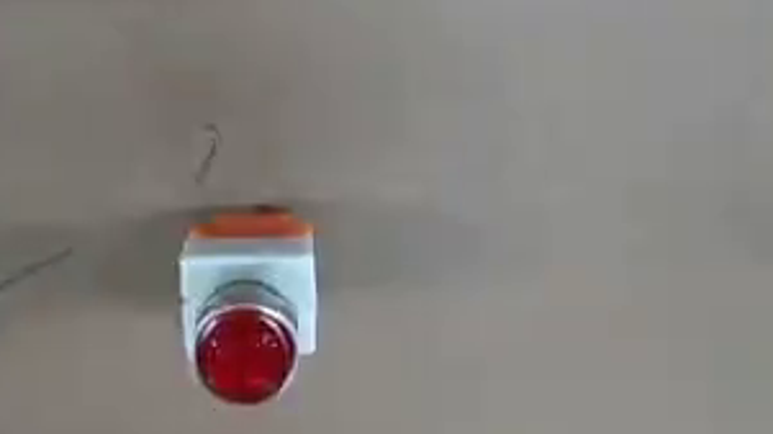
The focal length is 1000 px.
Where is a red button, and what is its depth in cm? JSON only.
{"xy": [242, 350], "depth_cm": 24.7}
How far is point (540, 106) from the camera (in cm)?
30.7
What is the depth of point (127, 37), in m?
0.304
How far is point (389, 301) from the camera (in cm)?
32.8
